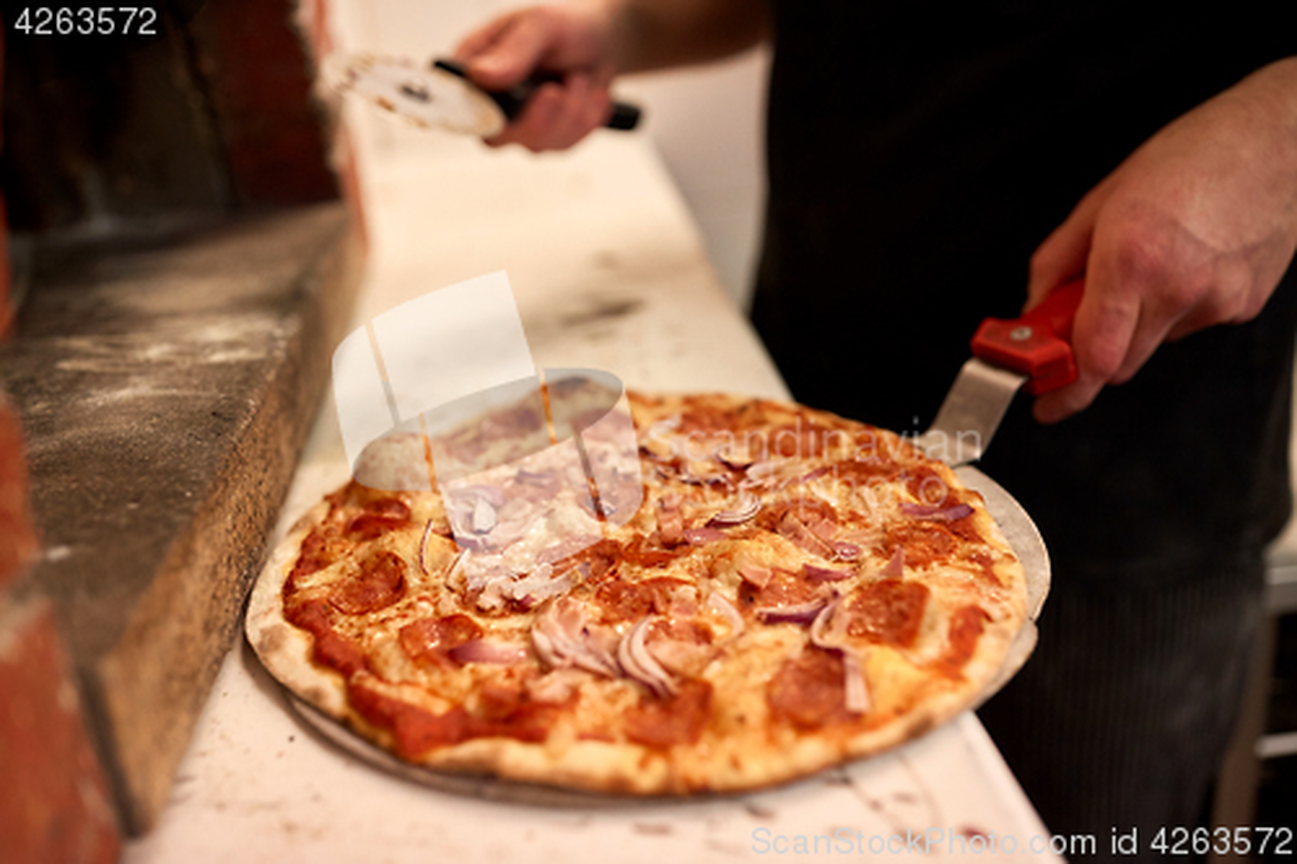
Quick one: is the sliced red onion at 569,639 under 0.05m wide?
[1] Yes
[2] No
1
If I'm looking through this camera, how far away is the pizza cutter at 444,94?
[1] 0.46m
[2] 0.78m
2
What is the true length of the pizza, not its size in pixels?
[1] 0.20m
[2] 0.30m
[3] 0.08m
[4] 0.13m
2
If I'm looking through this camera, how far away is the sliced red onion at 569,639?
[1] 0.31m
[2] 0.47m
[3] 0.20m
2
